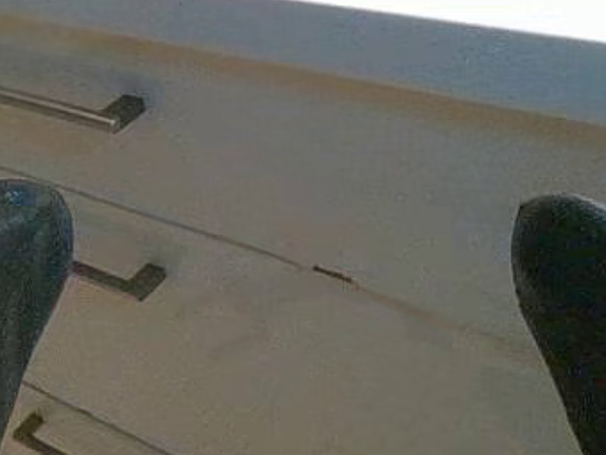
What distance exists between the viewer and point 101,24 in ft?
1.261

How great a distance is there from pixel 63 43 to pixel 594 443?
1.271 feet

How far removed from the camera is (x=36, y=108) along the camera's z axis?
42.7 centimetres

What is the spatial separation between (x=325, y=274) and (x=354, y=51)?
144 millimetres

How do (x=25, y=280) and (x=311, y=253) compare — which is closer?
(x=25, y=280)

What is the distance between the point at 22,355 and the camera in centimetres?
8.7

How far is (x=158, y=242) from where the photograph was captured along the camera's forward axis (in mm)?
474

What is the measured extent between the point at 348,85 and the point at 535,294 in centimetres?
25.0

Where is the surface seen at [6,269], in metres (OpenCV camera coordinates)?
(-0.032, 0.005, 0.077)

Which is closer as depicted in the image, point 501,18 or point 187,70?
point 501,18

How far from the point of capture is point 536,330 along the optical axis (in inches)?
4.00

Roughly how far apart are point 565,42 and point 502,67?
0.026 metres

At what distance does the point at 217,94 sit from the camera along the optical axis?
380 millimetres

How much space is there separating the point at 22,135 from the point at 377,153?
0.833 feet

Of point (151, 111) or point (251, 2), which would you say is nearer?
point (251, 2)

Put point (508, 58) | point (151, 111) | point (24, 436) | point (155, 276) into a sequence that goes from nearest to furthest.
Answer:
point (508, 58), point (151, 111), point (155, 276), point (24, 436)

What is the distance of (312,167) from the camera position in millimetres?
380

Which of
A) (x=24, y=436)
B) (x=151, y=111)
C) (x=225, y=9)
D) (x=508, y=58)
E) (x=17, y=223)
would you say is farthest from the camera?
(x=24, y=436)

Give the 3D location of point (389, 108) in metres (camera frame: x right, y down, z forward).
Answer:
(0.039, -0.055, 0.336)

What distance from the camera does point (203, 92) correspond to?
383 millimetres

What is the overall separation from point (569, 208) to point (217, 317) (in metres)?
0.408

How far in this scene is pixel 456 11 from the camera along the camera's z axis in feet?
1.007

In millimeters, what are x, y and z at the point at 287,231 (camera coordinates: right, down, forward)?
(-9, 2, 416)
